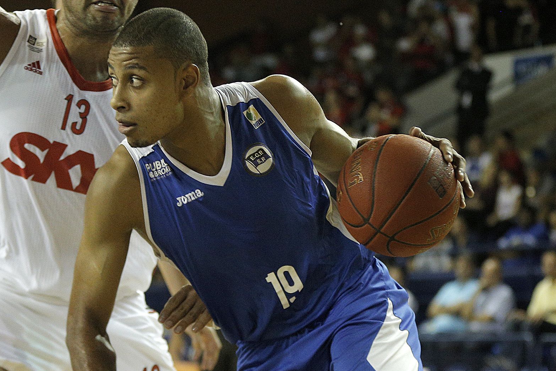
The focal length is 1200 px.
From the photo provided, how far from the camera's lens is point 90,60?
4125 millimetres

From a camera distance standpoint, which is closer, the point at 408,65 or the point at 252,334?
the point at 252,334

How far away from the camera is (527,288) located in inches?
456

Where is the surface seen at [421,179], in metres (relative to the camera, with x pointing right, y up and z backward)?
(0.41, 0.02, -3.48)

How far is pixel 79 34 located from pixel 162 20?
0.83m

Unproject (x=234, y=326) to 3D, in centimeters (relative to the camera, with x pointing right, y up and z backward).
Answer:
(-13, -43, -361)

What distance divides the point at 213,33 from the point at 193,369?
14669 mm

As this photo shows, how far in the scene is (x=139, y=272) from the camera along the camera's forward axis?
14.0ft

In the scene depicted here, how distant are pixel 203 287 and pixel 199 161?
0.37m

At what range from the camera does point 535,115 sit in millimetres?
14696

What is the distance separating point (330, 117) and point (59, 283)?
12.7 m

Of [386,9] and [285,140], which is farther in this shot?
[386,9]

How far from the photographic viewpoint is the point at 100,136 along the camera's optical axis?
13.4 feet

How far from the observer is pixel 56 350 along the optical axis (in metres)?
3.99

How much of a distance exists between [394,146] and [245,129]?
440mm

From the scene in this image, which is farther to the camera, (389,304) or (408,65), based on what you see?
(408,65)

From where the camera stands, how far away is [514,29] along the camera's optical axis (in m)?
15.7

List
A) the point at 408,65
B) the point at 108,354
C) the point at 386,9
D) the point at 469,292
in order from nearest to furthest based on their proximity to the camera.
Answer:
the point at 108,354, the point at 469,292, the point at 408,65, the point at 386,9

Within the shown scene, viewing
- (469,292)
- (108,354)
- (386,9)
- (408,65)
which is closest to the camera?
(108,354)

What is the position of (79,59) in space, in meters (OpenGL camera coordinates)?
(-0.68, 0.43, -4.10)

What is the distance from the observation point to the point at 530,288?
11.5 m

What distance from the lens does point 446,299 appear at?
11166 mm

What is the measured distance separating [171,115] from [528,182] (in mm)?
10296
